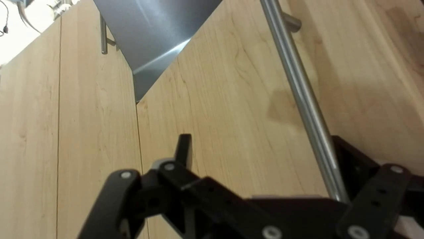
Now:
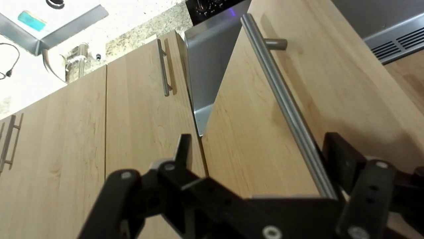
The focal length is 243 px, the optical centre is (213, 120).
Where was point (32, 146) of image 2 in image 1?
[6, 110]
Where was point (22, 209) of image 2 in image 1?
[1, 171]
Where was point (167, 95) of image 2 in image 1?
[104, 52]
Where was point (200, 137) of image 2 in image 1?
[136, 103]
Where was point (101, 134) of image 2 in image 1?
[56, 98]
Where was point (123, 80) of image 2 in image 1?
[74, 34]
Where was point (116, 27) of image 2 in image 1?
out of view
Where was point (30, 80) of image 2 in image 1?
[21, 35]
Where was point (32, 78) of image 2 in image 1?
[22, 33]
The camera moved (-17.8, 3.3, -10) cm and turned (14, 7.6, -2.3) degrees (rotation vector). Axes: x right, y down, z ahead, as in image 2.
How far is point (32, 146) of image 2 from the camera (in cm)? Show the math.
Same point in image 1: (6, 110)
Lens distortion: small
With the camera's turn undone = (6, 110) rotated by (-14, -7.6, 2.3) degrees = (-62, 162)
Disparity in x = -62 - 32 = -94 px
Pixels from centre = -62 - 213 = -275 px
Depth = (focal length * move right - pixels from centre * move ahead) / disparity = (243 * (-17.8) - (-275) * (-10)) / (-94) = (-4325.4 - 2750) / (-94) = -7075.4 / (-94) = 75.3 cm
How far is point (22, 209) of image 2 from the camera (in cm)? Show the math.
Same point in image 1: (1, 171)
Lens distortion: small
With the camera's turn undone = (1, 171) rotated by (-14, -7.6, 2.3) degrees = (-92, 239)
Disparity in x = -92 - 22 = -114 px
Pixels from centre = -92 - 213 = -305 px
Depth = (focal length * move right - pixels from centre * move ahead) / disparity = (243 * (-17.8) - (-305) * (-10)) / (-114) = (-4325.4 - 3050) / (-114) = -7375.4 / (-114) = 64.7 cm
